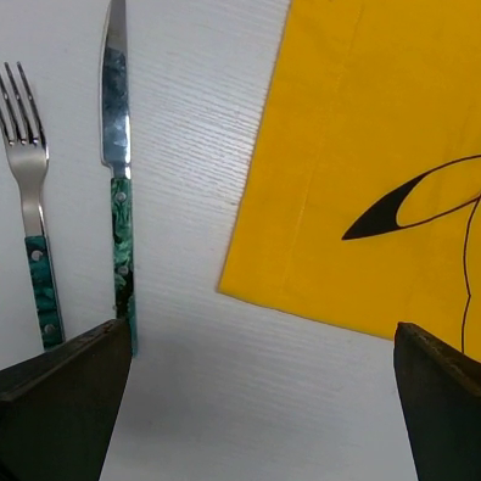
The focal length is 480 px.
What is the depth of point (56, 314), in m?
0.297
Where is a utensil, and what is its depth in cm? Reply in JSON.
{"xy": [113, 79], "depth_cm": 29.4}
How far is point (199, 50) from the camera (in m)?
0.300
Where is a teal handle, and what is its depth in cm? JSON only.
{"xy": [40, 269], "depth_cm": 29.1}
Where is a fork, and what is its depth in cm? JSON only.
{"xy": [22, 128], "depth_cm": 28.9}
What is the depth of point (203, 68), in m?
0.301
